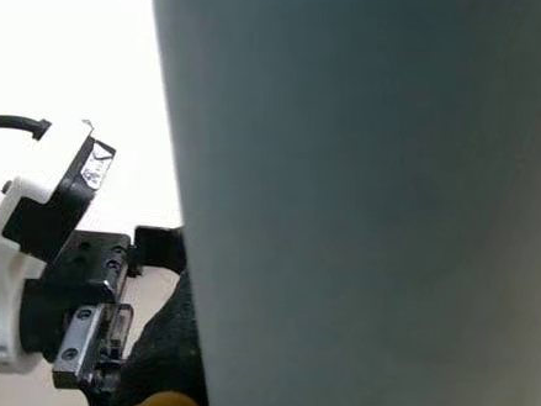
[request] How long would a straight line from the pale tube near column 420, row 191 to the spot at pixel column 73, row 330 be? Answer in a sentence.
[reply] My estimate is 8.1 inches.
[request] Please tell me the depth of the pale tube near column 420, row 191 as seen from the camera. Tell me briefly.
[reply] 1.7 inches from the camera.
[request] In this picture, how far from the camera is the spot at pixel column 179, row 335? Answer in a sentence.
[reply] It's roughly 3.0 inches from the lens.
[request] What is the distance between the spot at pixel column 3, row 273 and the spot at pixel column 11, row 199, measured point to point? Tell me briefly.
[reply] About 1.4 inches, straight-line.
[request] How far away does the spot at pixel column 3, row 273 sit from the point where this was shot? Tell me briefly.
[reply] Looks like 8.1 inches.
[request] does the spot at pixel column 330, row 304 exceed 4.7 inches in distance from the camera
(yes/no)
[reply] no
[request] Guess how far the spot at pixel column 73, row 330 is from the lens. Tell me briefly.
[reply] About 8.5 inches.
